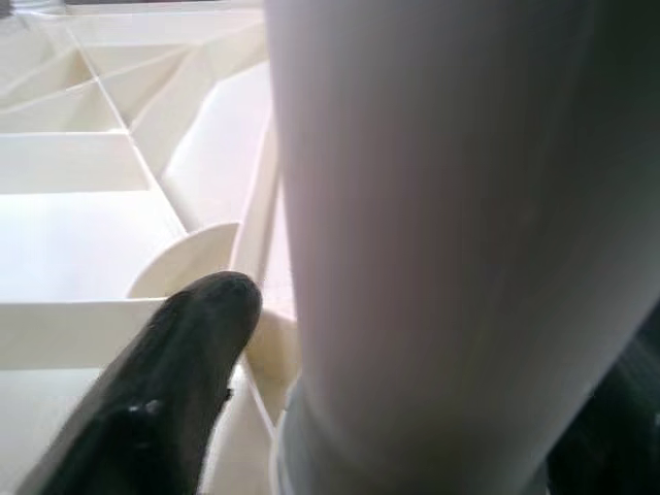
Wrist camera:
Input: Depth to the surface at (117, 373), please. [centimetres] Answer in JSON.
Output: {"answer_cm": 6.1}
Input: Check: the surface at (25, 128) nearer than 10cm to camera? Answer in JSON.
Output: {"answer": false}
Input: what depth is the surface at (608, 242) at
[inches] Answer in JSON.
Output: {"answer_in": 1.6}
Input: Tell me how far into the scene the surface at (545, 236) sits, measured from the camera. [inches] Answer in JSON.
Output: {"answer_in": 1.5}
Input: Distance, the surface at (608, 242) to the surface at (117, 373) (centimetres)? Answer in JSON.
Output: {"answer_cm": 6.5}
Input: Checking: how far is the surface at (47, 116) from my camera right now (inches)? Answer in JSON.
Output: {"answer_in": 9.5}
